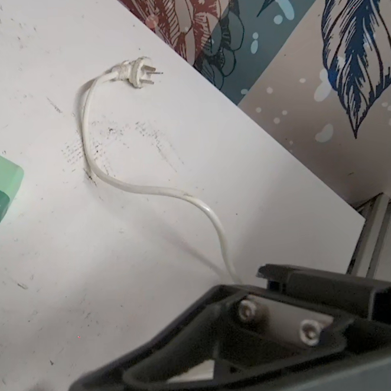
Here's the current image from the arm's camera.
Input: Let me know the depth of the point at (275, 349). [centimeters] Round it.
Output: 12
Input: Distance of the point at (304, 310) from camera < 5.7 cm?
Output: No.
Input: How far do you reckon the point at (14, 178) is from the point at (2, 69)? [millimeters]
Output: 151
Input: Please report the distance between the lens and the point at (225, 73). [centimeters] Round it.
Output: 63
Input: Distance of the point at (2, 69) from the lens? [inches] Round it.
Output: 15
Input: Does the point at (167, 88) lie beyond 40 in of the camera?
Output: No.
